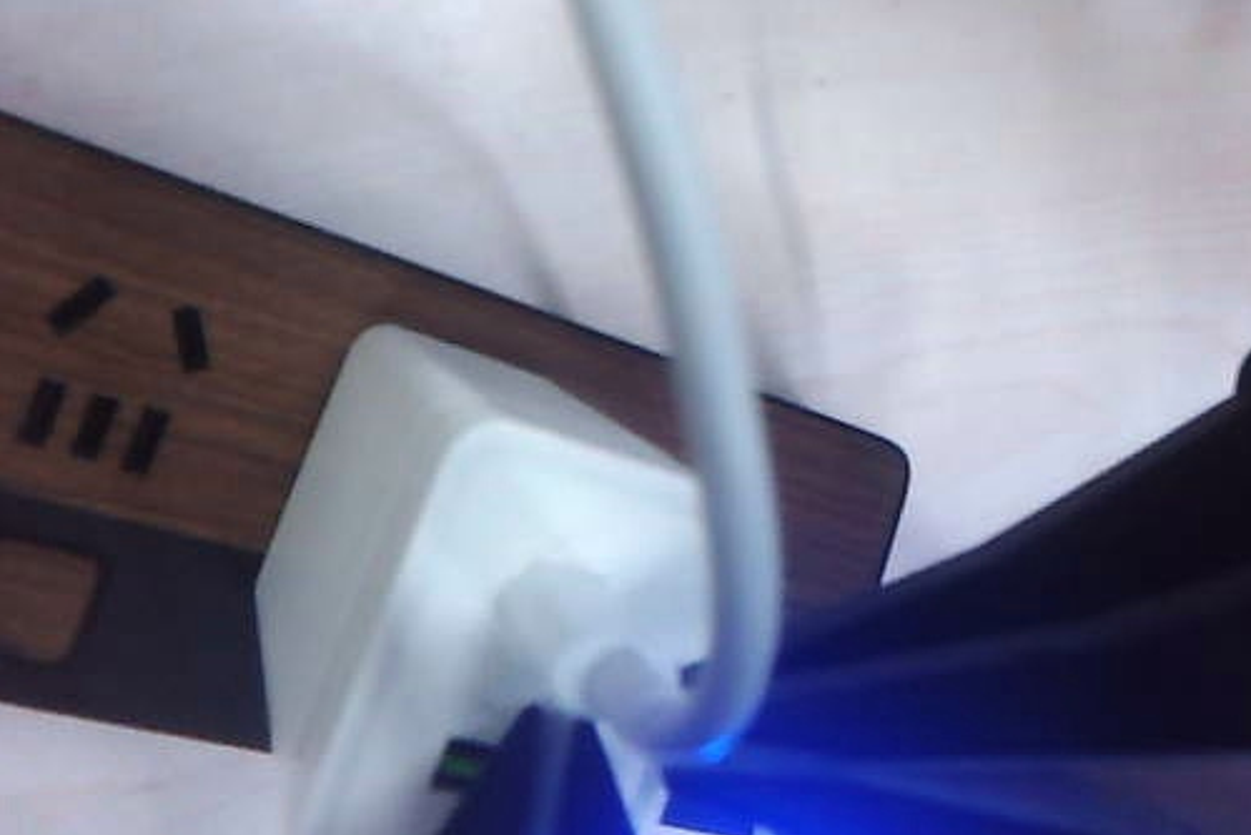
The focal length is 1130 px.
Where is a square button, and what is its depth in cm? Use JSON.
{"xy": [23, 595], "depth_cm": 13.8}
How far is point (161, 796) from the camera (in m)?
0.17
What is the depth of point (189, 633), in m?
0.14
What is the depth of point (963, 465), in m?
0.23
